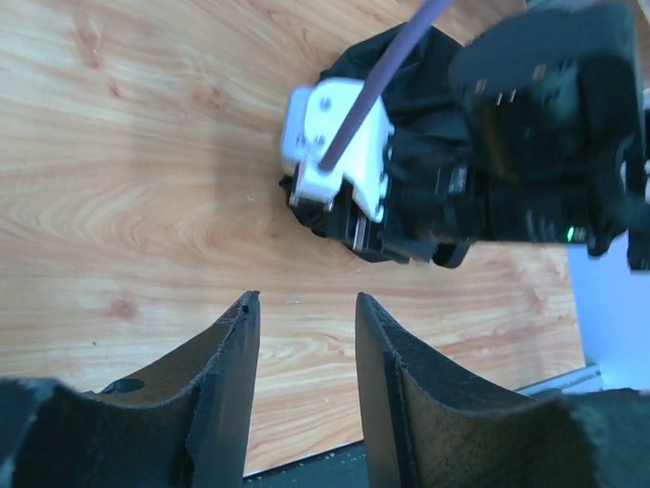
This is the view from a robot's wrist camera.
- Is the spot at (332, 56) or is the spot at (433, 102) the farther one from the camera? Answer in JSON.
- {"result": "spot at (332, 56)"}
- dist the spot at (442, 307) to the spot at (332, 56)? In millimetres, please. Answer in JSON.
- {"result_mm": 289}
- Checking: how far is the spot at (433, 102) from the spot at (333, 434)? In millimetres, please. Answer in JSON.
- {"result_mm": 270}
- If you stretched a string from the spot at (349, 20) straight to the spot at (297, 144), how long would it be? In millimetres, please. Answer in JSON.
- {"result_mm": 317}
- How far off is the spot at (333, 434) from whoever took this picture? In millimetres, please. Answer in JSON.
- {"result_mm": 354}
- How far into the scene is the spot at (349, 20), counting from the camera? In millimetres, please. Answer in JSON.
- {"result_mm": 468}
